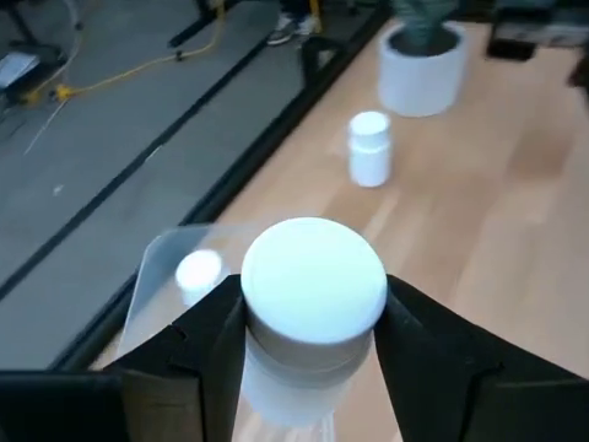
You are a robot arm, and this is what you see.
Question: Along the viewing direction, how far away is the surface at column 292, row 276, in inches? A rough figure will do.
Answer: 4

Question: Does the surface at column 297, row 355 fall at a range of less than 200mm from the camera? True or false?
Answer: True

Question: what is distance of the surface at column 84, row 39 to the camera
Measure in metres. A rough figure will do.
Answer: 2.79

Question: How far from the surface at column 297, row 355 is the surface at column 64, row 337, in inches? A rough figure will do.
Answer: 57

